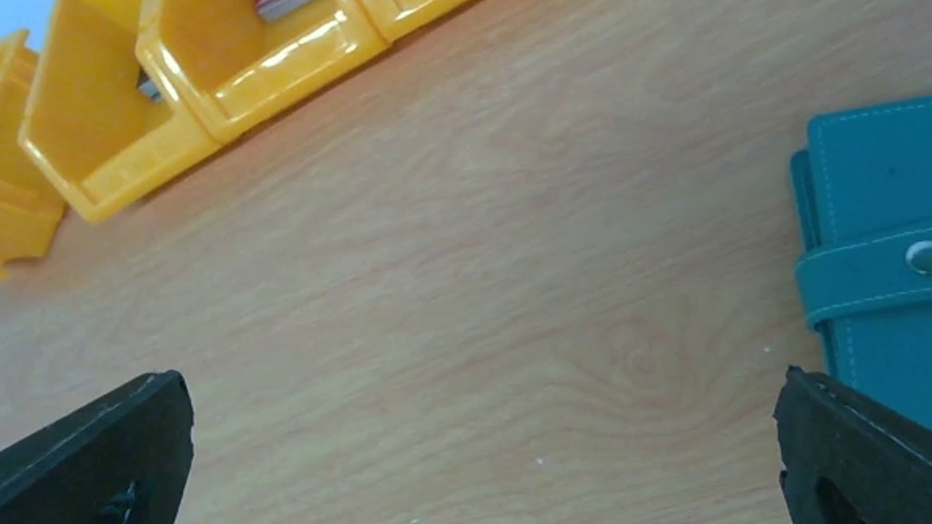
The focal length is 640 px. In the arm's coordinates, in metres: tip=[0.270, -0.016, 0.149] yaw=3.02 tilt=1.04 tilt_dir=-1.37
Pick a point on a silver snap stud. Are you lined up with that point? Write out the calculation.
Silver snap stud: at (927, 258)
Going straight down, the gripper lands at: (698, 474)
Error right in the picture: about 0.076 m
Error up in the picture: about 0.049 m
Picture right, in the arm's axes = (cos(yaw), sin(yaw)) = (cos(3.02), sin(3.02)) = (-0.993, 0.121)
Picture up, in the arm's axes = (-sin(yaw), cos(yaw)) = (-0.121, -0.993)
Move = error right * picture right + error up * picture up = 0.076 * (-0.993, 0.121) + 0.049 * (-0.121, -0.993) = (-0.081, -0.039) m
Goal = tip + move = (0.270, -0.016) + (-0.081, -0.039) = (0.189, -0.055) m
Distance to move = sqrt((-0.081)^2 + (-0.039)^2) = 0.090 m
Lined up (within 0.02 m)? 0.090 >= 0.02, so no
